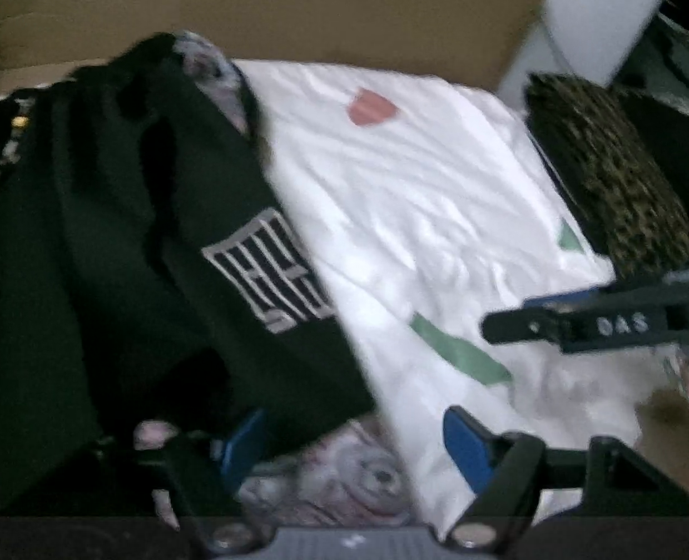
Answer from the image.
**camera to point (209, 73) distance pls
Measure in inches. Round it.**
Close to 14in.

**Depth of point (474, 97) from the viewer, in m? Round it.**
Looks like 0.47m.

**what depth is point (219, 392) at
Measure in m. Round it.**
Around 0.20m.

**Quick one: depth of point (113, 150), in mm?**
Around 276mm.

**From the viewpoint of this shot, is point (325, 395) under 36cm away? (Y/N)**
Y

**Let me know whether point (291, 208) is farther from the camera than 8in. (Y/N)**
Y

